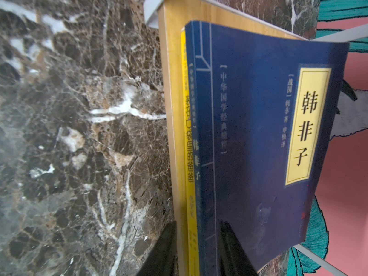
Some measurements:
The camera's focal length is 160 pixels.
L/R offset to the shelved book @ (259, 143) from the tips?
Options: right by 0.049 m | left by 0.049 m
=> right by 0.049 m
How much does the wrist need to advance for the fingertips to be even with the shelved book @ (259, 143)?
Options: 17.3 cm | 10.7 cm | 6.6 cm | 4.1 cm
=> 4.1 cm
